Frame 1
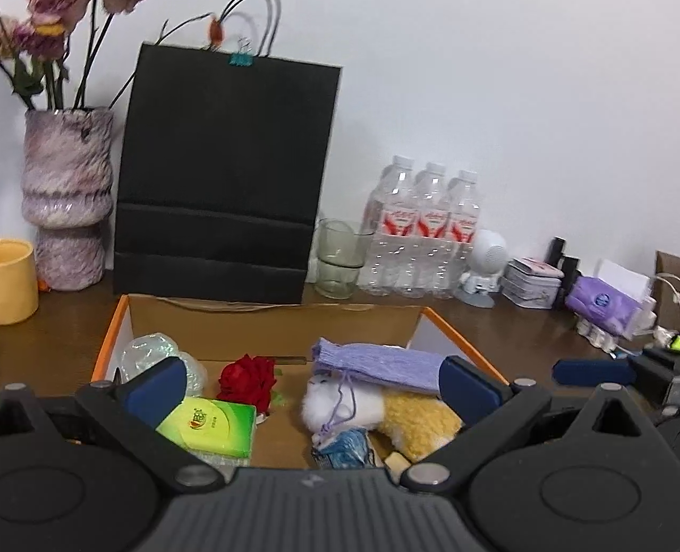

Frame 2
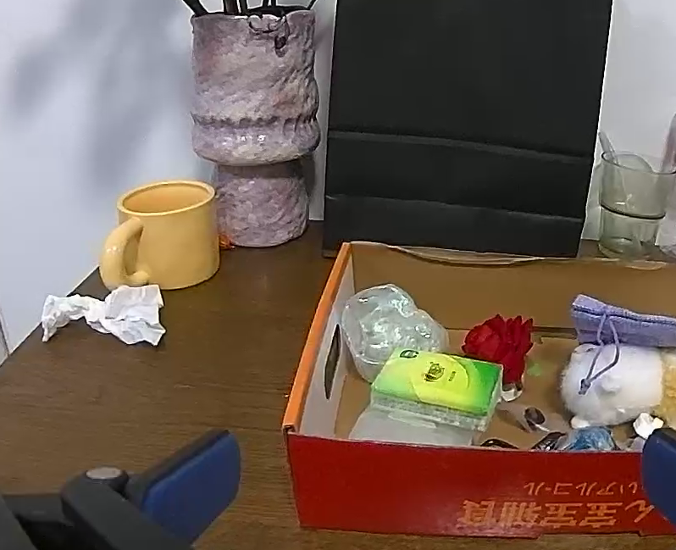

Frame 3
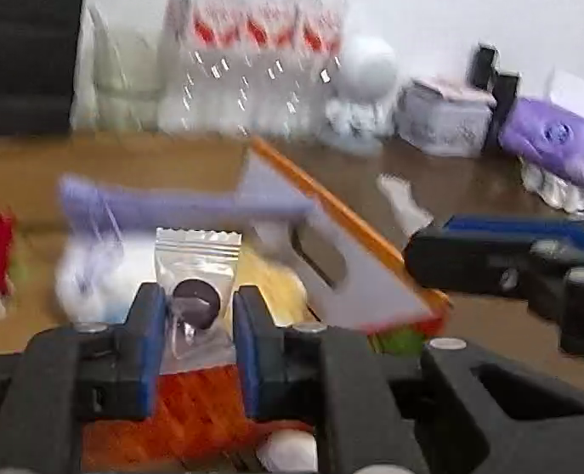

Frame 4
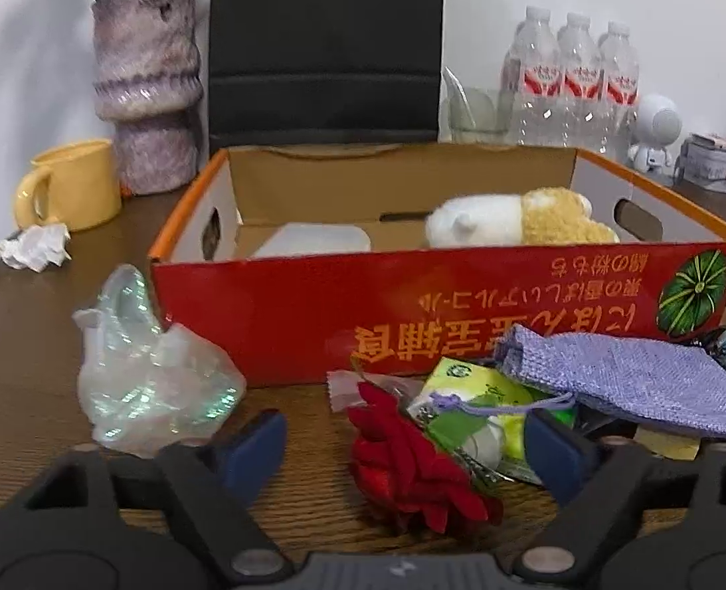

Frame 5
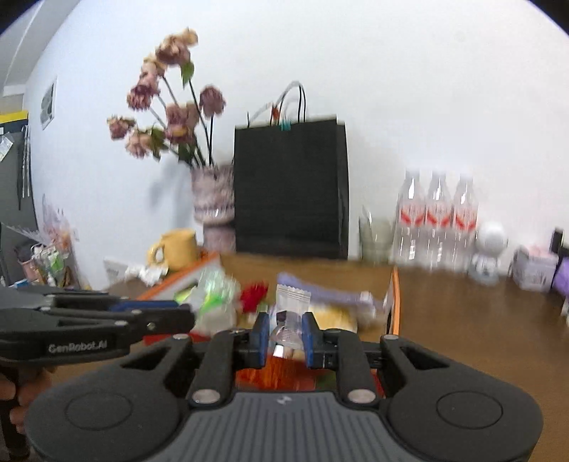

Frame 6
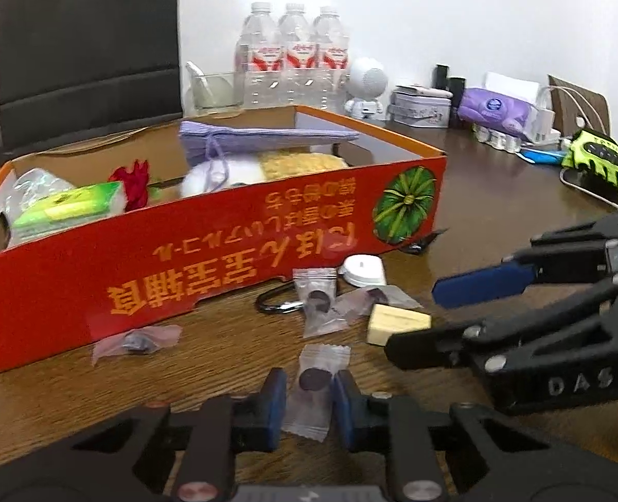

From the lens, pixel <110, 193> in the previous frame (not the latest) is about 99.3 centimetres away.
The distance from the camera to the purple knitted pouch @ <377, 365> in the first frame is 31.6 centimetres.
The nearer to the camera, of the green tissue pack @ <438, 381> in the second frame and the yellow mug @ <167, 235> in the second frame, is the green tissue pack.
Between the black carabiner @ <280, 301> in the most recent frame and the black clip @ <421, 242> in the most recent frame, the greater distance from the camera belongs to the black clip.
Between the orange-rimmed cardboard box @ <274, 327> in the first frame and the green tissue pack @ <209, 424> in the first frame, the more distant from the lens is the orange-rimmed cardboard box.
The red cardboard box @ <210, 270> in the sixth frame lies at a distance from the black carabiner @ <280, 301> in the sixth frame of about 4.5 centimetres.
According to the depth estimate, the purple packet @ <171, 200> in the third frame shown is 33.6 centimetres from the camera.
